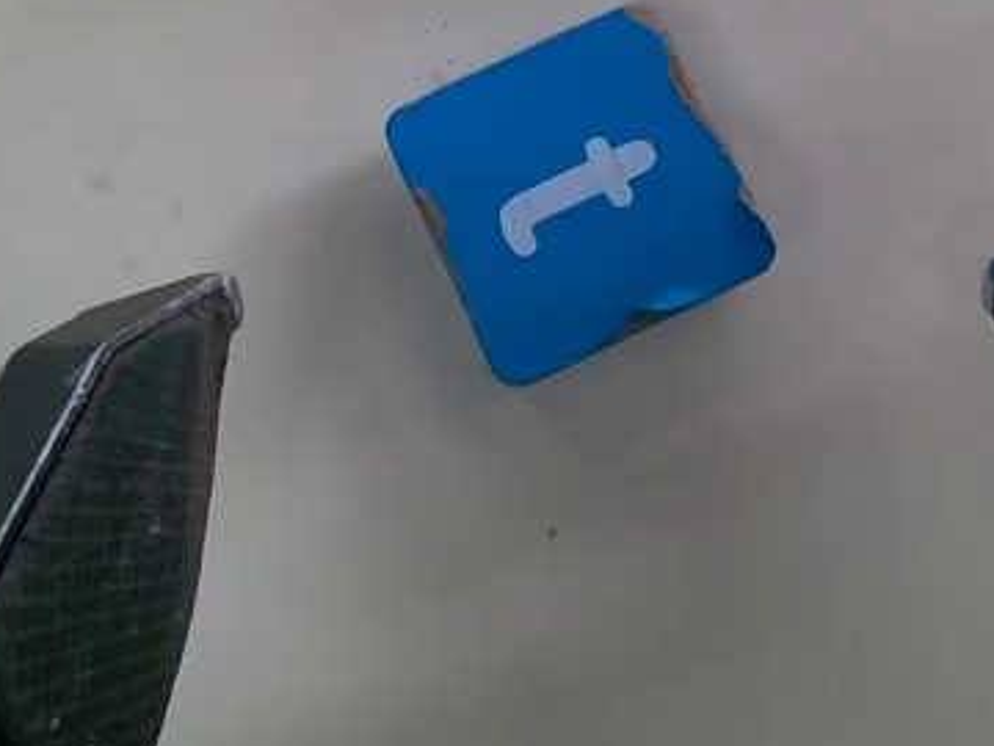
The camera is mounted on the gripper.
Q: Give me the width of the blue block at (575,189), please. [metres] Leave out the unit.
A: 0.029
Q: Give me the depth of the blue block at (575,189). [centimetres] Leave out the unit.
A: 10.6
